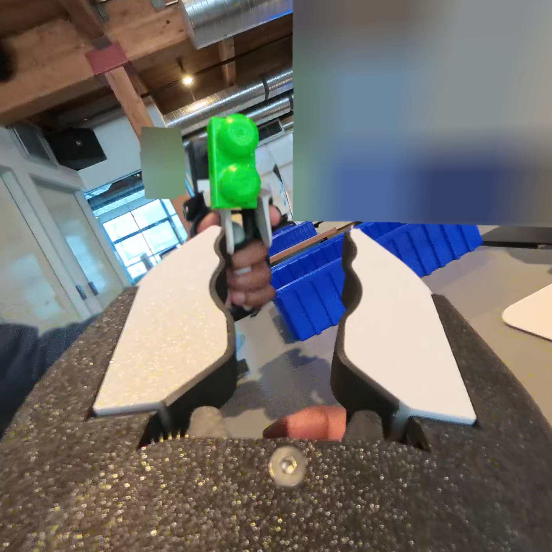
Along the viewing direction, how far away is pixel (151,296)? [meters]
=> It's 0.089 meters away.
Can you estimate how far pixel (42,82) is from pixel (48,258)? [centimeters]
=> I'd say 160.1 centimeters.
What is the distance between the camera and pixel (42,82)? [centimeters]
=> 271.1 centimeters, roughly.
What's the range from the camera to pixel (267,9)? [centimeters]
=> 241.8 centimeters, roughly.
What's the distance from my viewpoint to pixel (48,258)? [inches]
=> Somewhere near 114.5 inches.
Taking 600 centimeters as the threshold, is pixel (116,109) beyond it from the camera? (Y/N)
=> N.
